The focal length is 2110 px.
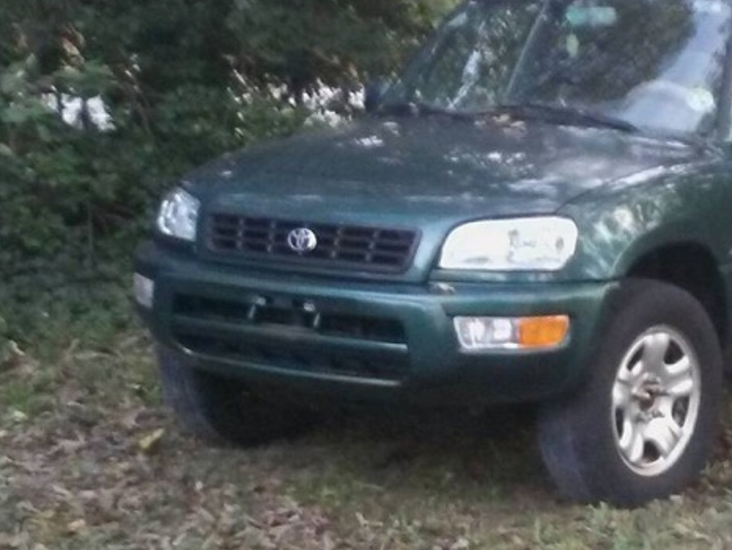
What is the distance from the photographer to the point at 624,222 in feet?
22.3

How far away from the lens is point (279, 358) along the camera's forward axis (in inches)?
271

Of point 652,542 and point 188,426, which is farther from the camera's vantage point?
point 188,426

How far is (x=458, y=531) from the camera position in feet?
22.3

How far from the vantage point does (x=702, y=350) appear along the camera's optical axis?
714 cm

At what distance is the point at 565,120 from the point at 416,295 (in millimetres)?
1344

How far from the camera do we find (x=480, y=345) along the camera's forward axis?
257 inches

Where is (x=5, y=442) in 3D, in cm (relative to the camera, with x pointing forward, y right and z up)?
(818, -135, -63)

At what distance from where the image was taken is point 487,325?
6522mm

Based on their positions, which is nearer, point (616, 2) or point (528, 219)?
point (528, 219)

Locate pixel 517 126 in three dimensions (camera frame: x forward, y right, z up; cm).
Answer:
(757, 54, 53)

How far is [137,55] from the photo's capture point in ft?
38.2

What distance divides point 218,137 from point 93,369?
253 centimetres

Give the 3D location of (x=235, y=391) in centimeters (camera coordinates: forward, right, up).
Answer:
(771, -47, -42)

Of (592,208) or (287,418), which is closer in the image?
(592,208)

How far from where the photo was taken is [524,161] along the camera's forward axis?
7.05 m

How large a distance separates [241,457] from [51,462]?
715 millimetres

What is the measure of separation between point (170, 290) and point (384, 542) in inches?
45.1

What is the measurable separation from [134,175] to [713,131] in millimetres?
4473

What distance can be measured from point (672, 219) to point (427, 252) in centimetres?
94

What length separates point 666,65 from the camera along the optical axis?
769 cm
